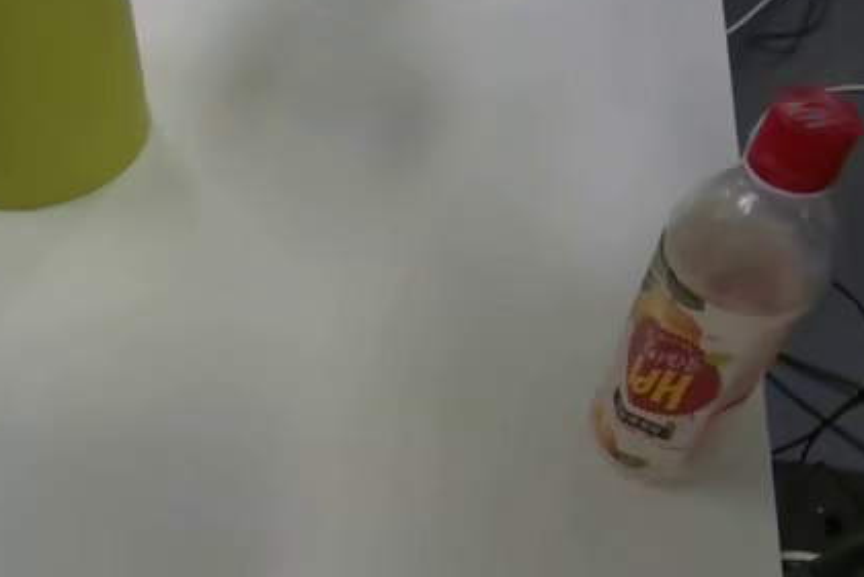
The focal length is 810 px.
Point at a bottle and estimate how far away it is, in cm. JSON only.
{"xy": [731, 272], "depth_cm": 30.5}
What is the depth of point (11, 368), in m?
0.465
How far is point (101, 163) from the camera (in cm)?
54.0
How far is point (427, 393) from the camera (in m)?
0.459
